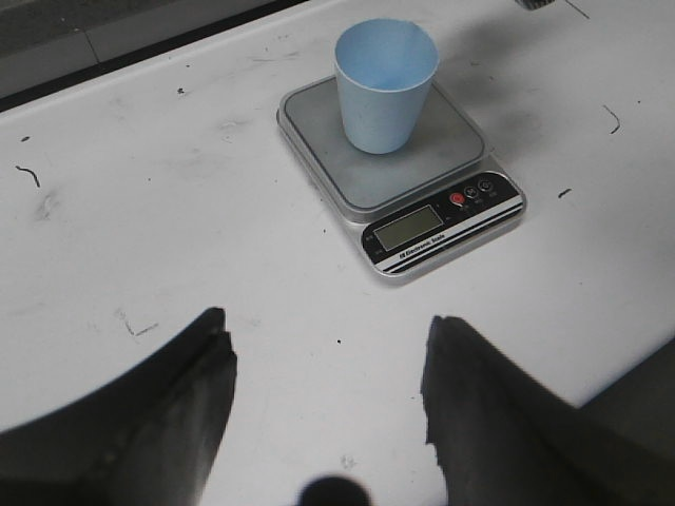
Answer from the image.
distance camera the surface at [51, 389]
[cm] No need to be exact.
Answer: Roughly 36 cm
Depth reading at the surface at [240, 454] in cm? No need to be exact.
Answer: Roughly 34 cm
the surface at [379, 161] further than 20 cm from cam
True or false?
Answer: True
